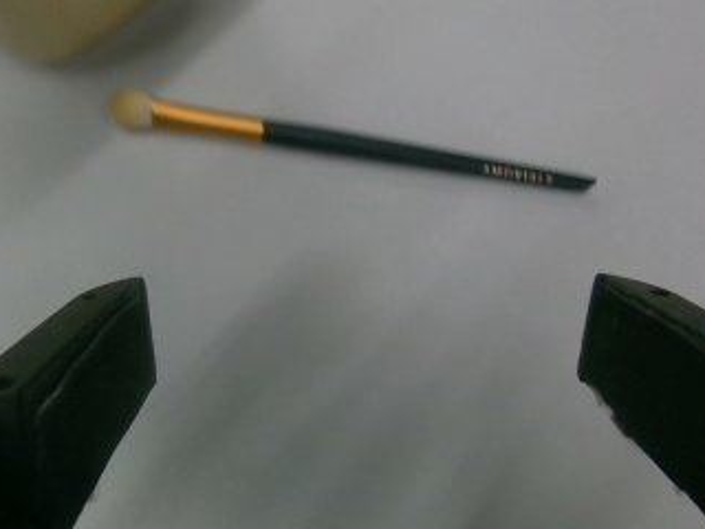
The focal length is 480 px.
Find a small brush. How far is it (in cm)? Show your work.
Location: (349, 144)
Opposite edges: (111, 106), (558, 170)
Apparent span = √((558 − 111)² + (170 − 106)²) = 452 px
True span ≈ 14.9 cm
Depth = focal length × true span / apparent span = 480 × 14.9 / 452 = 15.8 cm
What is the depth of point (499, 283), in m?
0.153
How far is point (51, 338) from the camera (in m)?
0.067
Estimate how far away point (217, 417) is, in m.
0.144
